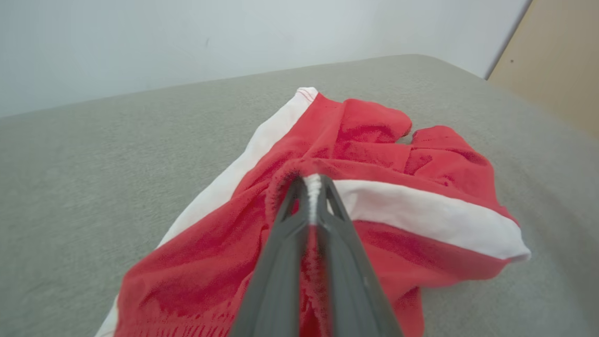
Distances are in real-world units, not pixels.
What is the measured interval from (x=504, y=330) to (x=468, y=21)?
1.067 metres

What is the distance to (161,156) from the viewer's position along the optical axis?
245 mm

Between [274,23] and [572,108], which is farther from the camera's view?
[572,108]

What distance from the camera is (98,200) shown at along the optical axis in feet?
0.650

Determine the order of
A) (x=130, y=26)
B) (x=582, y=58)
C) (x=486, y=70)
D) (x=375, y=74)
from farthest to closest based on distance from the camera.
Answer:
(x=486, y=70), (x=582, y=58), (x=375, y=74), (x=130, y=26)

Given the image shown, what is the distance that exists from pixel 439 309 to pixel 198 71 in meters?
0.532

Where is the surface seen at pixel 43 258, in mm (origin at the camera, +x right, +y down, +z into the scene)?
(-167, 59, 160)

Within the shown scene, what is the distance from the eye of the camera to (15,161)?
0.743 ft

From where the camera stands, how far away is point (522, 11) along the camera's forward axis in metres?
1.015

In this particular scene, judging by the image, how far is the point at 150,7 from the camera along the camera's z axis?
40.0cm

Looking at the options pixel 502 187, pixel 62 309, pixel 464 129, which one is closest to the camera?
pixel 62 309

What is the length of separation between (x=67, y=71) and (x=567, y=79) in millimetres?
1476

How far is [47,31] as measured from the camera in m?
0.350

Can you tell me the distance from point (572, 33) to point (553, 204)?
3.505ft

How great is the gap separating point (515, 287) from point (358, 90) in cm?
32.2

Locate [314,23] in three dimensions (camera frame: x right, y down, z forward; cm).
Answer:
(3.4, -33.6, 57.1)

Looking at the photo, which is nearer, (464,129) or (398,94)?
(464,129)

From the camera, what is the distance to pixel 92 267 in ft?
0.524

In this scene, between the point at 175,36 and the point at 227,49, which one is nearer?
the point at 175,36

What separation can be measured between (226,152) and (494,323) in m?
0.255

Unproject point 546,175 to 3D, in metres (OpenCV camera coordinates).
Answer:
(0.299, 0.008, 0.295)

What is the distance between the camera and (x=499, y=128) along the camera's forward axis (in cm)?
36.7

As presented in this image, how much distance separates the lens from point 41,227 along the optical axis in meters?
0.176
